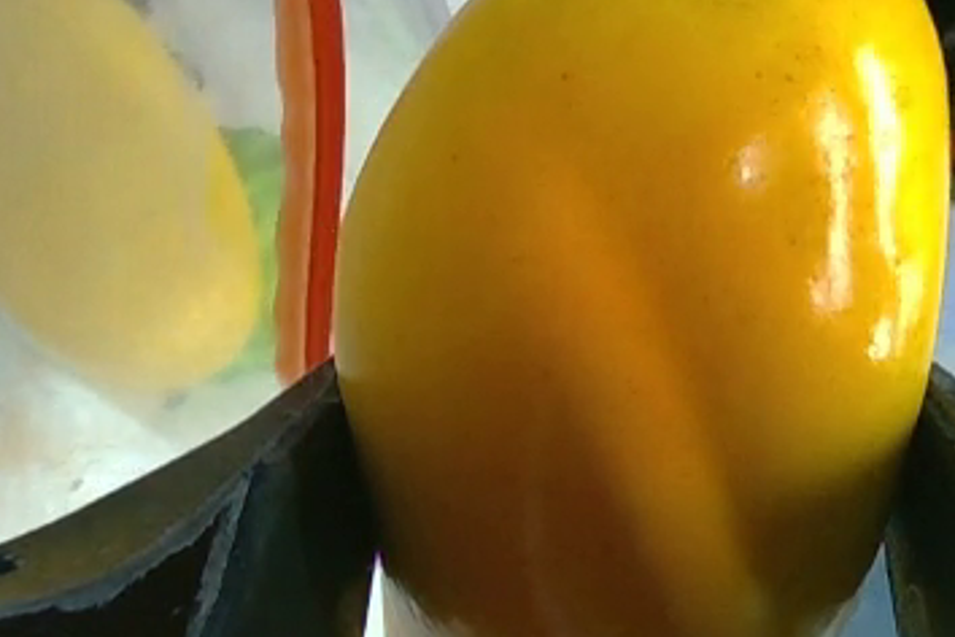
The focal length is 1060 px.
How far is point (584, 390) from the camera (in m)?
0.094
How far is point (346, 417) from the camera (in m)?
0.118
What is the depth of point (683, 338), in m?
0.092
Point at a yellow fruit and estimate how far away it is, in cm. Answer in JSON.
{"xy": [643, 238], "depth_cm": 9.1}
